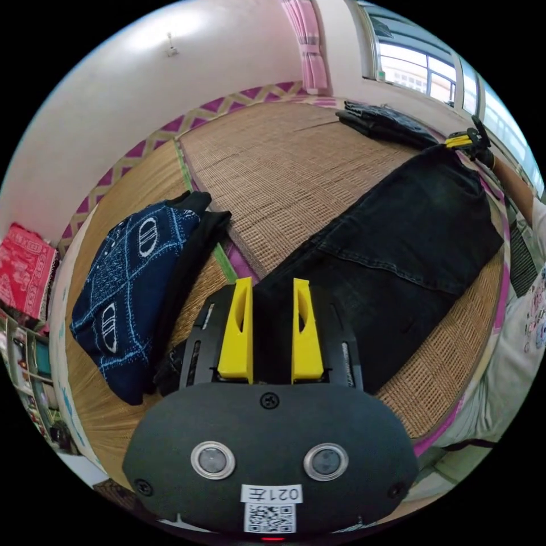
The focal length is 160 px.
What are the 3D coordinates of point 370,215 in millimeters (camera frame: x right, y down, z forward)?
(161, -105, 235)

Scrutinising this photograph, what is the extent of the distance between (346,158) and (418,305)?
1.319 ft

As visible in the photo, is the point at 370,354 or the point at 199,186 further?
the point at 199,186

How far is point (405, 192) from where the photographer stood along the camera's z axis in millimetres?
244

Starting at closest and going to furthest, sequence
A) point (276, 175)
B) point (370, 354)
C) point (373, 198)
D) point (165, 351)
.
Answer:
point (370, 354)
point (165, 351)
point (373, 198)
point (276, 175)

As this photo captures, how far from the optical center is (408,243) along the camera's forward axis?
0.662ft

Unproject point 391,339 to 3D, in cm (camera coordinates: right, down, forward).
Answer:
(13.9, 7.5, 15.6)

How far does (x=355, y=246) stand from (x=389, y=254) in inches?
2.18

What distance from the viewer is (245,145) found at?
18.20 inches

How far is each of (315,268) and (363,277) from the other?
0.07 metres

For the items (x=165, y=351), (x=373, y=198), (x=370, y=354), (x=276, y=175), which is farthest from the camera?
(x=276, y=175)

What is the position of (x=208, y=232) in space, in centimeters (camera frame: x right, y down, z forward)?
(-11.7, -7.8, 25.8)

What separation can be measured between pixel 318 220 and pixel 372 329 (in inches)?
7.70

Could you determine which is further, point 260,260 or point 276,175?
point 276,175

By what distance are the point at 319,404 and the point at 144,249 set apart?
0.993 feet

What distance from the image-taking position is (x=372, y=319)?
0.17 metres

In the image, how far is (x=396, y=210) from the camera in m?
0.23

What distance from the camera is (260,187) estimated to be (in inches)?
13.08

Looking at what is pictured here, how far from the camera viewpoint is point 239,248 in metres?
0.27

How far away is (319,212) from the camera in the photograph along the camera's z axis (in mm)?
276

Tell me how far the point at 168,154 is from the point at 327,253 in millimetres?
1120

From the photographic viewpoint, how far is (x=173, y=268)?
0.22 metres

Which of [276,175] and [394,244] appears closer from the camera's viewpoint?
[394,244]
